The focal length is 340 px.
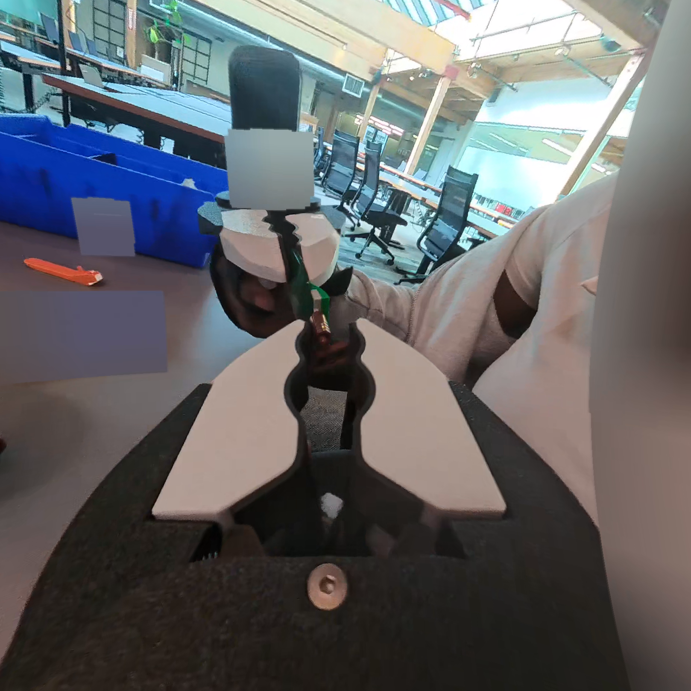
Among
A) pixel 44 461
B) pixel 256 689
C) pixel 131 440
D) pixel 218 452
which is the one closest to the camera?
pixel 256 689

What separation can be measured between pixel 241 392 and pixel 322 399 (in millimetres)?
1238

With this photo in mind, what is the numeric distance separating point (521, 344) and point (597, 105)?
20.798 ft

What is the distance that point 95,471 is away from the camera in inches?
7.66

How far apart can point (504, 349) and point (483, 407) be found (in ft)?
1.082

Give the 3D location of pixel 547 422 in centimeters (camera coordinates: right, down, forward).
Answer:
(15.4, 5.9, 27.3)

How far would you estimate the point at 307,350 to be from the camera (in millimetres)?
123

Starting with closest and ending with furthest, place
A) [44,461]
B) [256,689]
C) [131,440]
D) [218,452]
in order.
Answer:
[256,689]
[218,452]
[44,461]
[131,440]

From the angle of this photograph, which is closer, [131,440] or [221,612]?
[221,612]

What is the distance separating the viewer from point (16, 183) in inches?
14.69

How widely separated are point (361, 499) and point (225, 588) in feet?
0.113

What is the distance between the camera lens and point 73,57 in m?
4.333

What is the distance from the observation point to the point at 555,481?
70 mm

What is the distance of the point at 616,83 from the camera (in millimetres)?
4240

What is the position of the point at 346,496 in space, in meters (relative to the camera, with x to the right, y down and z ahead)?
(0.000, 0.155, 0.353)

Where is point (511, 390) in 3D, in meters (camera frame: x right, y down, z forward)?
(0.142, 0.038, 0.304)

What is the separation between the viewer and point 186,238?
0.442 meters

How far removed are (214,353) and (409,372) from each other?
270 millimetres

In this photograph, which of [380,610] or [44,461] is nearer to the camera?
[380,610]

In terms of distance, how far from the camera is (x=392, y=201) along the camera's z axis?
135.64 inches

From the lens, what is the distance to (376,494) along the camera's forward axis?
0.231ft

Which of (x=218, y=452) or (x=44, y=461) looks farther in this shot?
(x=44, y=461)
